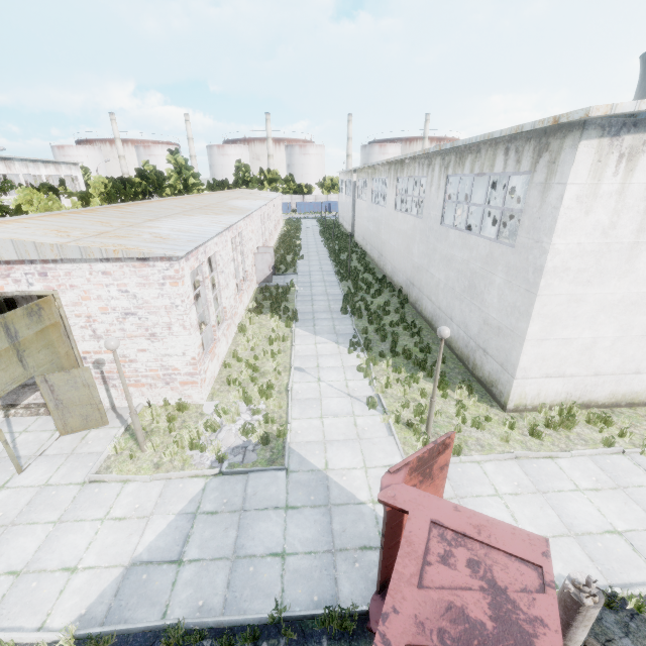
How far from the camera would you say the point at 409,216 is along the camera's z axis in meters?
18.9

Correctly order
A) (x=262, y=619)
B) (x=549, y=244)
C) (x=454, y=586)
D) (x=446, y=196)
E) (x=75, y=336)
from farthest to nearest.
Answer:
(x=446, y=196) → (x=75, y=336) → (x=549, y=244) → (x=262, y=619) → (x=454, y=586)

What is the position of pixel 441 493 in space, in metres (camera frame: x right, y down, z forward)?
(2.09, 2.99, 5.68)

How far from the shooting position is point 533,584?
3.21m

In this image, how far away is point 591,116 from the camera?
21.6ft

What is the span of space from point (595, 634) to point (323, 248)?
33070mm

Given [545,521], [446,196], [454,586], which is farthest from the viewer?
[446,196]

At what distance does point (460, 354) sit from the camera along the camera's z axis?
1311cm

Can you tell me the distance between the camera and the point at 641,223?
8.05 m

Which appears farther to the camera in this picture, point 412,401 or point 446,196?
point 446,196

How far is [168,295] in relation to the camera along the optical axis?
9297mm

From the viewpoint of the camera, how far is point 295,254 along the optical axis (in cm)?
3117

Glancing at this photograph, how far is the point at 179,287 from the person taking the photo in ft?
30.2

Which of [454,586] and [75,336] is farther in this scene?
[75,336]

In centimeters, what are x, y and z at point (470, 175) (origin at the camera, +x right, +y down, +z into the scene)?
(549, -549, 1198)

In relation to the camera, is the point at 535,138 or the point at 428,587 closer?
the point at 428,587

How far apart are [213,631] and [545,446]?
8.93 meters

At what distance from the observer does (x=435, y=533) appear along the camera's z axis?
3.69 meters

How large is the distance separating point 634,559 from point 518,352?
495 cm

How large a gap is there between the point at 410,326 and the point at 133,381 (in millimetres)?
11837

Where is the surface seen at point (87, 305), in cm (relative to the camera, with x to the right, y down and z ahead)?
(-677, -51, 927)

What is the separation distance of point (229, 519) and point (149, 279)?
6531mm

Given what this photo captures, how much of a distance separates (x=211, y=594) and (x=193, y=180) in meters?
58.1
